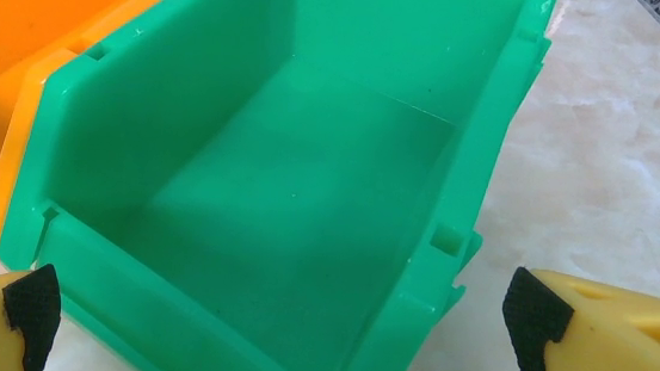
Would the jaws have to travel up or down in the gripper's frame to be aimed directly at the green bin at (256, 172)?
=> down
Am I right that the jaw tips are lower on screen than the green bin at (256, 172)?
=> yes
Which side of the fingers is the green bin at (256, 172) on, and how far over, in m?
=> 0.010 meters left
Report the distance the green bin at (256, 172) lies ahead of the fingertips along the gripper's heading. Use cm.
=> ~11.2 centimeters
